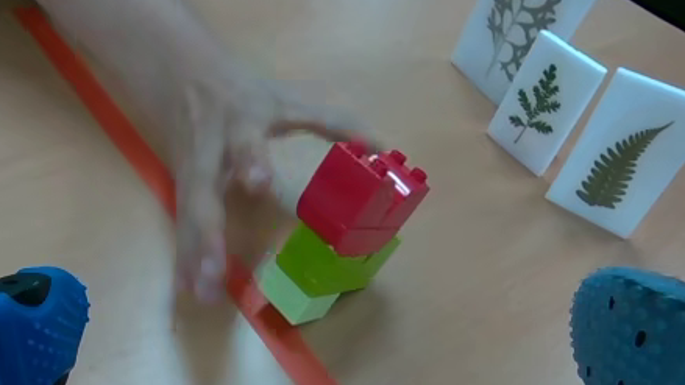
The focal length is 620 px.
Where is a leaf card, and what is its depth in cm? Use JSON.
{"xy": [648, 125], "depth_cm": 38.2}
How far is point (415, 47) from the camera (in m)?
0.55
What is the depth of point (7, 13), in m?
0.50
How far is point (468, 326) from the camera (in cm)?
36.8
